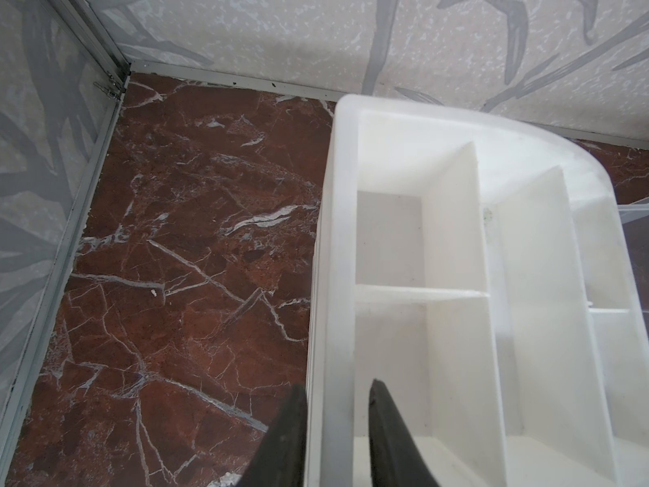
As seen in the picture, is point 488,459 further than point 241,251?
No

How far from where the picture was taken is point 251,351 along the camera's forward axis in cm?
32.8

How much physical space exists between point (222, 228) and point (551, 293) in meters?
0.339

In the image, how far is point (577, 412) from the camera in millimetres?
111

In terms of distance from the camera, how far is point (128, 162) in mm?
374

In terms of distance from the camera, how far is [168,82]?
40.7cm

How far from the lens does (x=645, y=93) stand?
1.291 feet

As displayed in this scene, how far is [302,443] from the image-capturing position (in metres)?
0.077

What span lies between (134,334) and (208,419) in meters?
0.123

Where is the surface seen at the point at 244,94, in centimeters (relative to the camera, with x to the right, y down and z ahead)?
(-11.7, -20.7, 41.1)

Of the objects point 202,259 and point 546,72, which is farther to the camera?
point 546,72

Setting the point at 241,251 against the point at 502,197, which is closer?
the point at 502,197

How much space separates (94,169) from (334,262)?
0.476 meters

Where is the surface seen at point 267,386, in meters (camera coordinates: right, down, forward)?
(-0.065, 0.155, 0.320)

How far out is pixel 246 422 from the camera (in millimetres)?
310

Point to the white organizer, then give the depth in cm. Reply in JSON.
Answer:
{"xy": [335, 253], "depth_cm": 8.9}

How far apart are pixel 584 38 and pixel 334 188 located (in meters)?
0.471

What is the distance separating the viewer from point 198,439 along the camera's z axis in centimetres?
30.4
